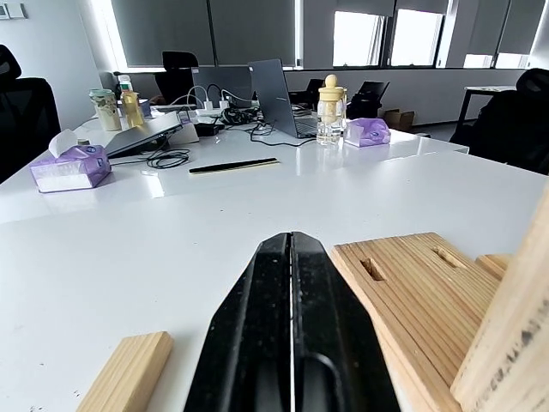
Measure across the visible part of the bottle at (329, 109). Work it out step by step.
Actual span: about 8.4 cm
Opposite edges: (317, 109), (345, 110)
Span in the image = sqrt((345 - 317)^2 + (110 - 109)^2) = 28 px
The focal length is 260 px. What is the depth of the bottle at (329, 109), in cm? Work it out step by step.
Distance from the camera = focal length * actual span / span in the image = 260 * 8.4 / 28 = 78.0 cm
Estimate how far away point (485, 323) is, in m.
0.134
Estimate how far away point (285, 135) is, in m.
0.936
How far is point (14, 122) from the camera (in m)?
1.205
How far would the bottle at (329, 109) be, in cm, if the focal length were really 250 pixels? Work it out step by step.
Distance from the camera = focal length * actual span / span in the image = 250 * 8.4 / 28 = 75.0 cm
